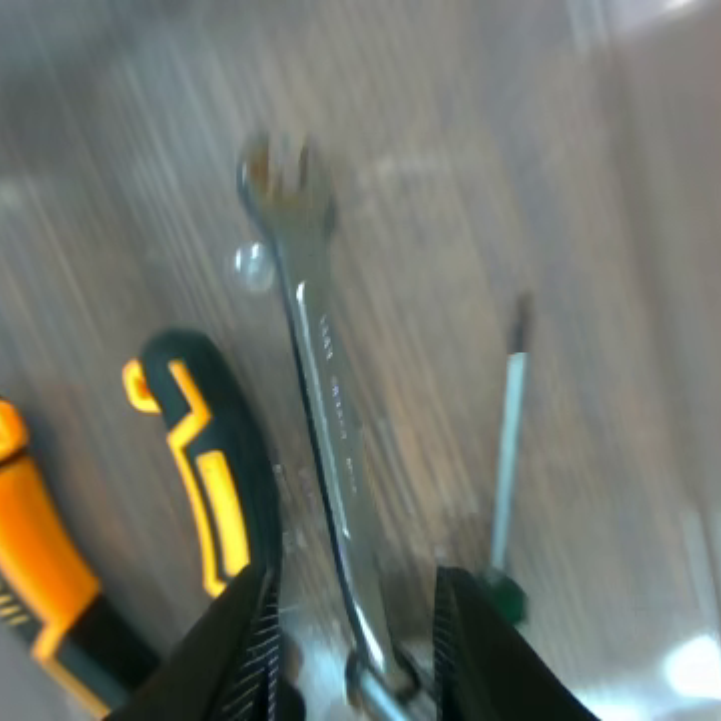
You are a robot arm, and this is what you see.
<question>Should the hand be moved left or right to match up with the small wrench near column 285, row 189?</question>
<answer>left</answer>
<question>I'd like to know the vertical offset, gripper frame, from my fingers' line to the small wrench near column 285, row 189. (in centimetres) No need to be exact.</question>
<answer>up 5</answer>
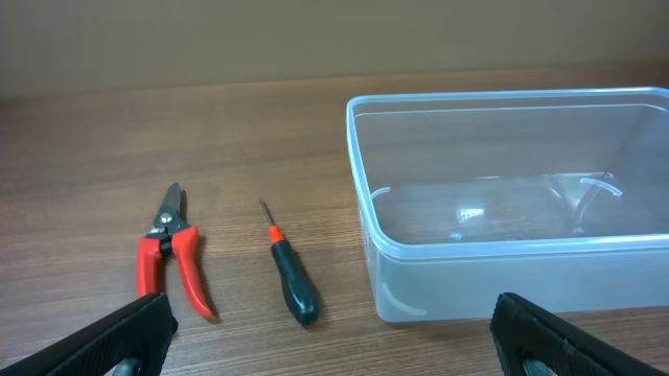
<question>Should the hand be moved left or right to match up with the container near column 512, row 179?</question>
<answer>right</answer>
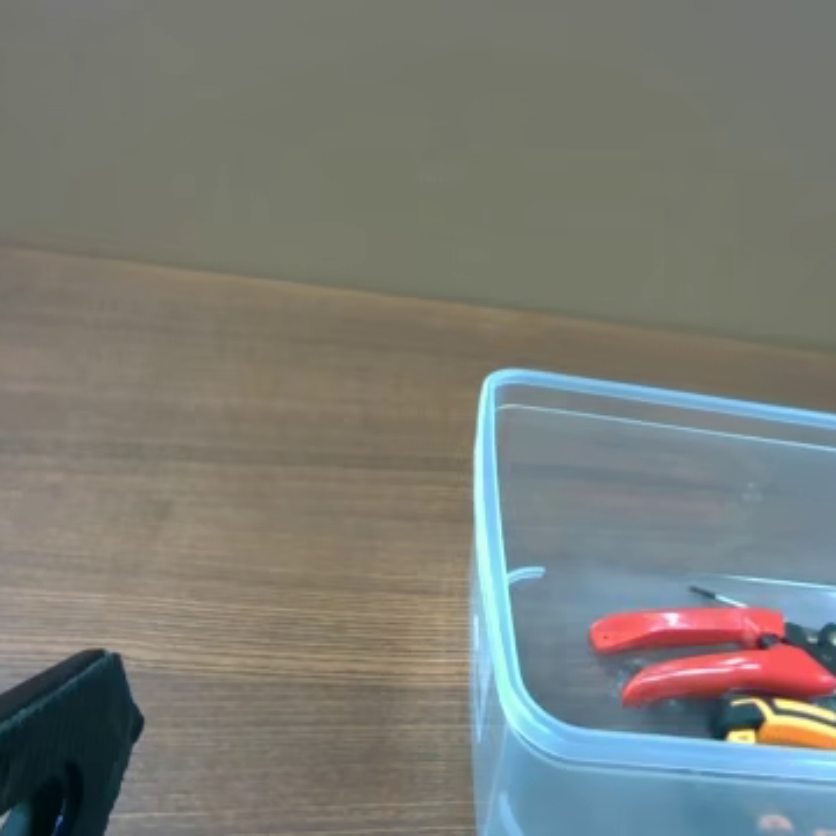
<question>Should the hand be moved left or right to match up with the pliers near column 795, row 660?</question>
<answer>right</answer>
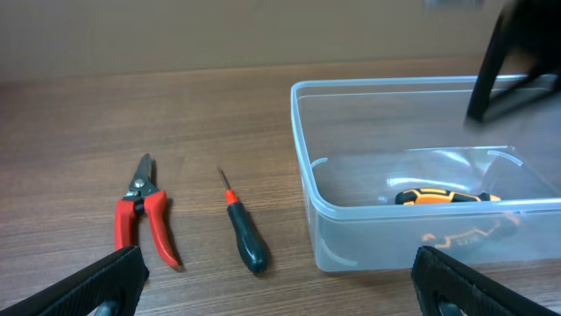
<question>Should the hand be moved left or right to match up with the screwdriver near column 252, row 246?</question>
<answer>left</answer>
